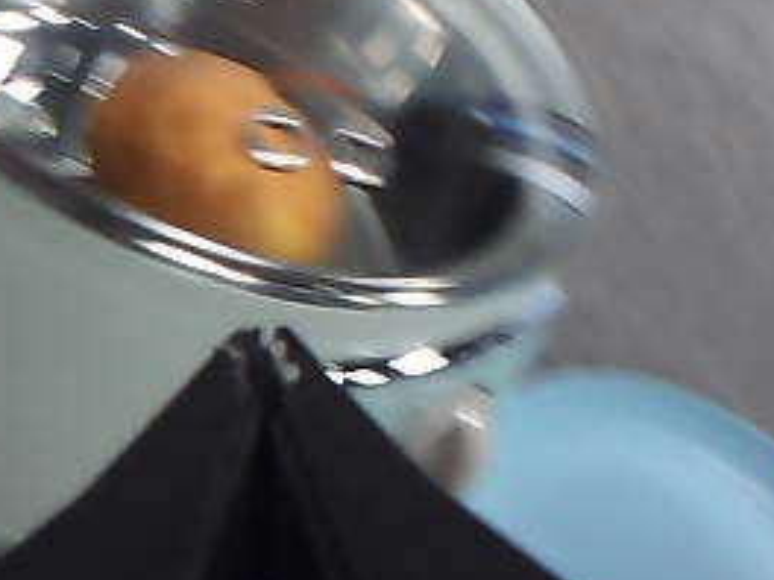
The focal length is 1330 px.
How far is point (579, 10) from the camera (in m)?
0.79
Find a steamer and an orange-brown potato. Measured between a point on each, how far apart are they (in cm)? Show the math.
Steamer: pixel (36, 282), depth: about 29.3 cm
Orange-brown potato: pixel (215, 159), depth: about 37.4 cm
Difference in the image plane: about 4.4 cm
Depth difference = 37.4 - 29.3 = 8.1 cm
Total distance = sqrt(difference in the image plane^2 + depth difference^2) = sqrt(4.4^2 + 8.1^2) = 9.2 cm
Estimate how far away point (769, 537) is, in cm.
49.0
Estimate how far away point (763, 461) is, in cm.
50.8
